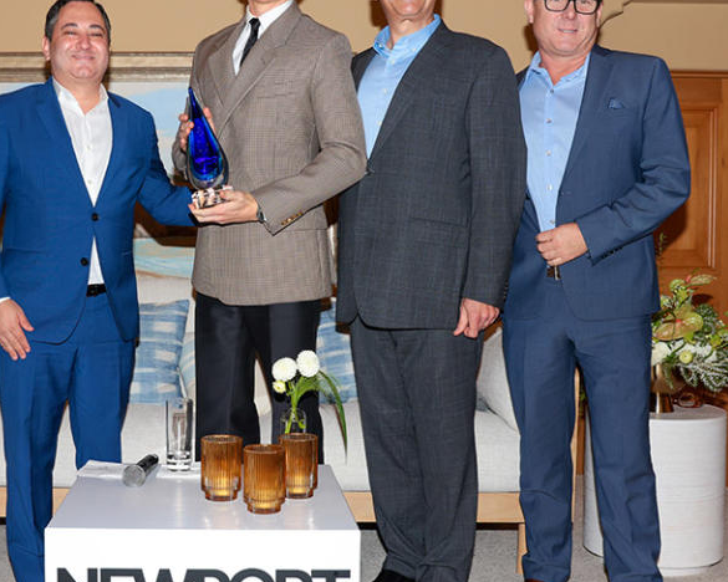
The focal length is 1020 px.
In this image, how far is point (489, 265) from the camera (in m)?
2.65

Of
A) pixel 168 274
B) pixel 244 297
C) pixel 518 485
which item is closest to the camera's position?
pixel 244 297

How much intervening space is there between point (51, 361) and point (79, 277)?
0.25 meters

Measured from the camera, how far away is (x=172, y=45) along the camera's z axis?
13.7ft

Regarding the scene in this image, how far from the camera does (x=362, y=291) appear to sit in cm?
268

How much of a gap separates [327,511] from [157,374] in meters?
1.72

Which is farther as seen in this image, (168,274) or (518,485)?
(168,274)

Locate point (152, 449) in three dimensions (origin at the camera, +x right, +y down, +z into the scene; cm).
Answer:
(-69, 52, 333)

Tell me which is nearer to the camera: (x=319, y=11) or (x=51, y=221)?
(x=51, y=221)

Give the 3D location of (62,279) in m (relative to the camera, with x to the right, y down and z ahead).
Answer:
(-0.82, -0.03, 2.74)

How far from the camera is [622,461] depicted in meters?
2.75

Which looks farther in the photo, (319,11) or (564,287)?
(319,11)

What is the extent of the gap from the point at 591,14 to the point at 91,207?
1443 millimetres

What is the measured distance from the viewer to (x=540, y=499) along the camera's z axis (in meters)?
2.90

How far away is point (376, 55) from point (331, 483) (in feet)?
3.86

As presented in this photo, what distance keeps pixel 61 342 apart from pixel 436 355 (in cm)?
102

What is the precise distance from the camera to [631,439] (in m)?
2.75

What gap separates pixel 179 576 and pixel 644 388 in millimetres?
1367

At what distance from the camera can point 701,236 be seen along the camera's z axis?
14.9 ft

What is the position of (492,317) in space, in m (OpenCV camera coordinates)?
(0.34, 0.07, 2.71)

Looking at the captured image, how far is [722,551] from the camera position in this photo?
3.52 m

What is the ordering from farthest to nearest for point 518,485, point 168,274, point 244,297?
point 168,274 → point 518,485 → point 244,297

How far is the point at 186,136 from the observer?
245 cm
